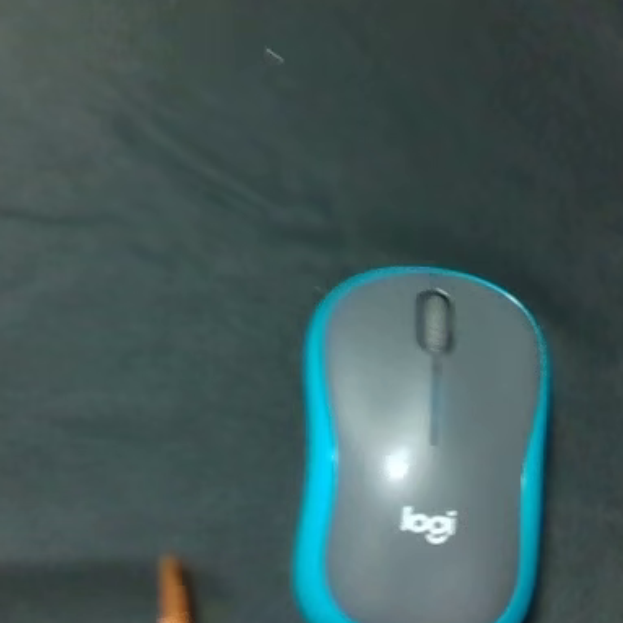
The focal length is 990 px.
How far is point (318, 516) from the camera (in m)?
0.215
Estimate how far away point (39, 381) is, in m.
0.246
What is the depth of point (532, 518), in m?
0.216
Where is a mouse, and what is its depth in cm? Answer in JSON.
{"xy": [425, 358], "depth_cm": 22.1}
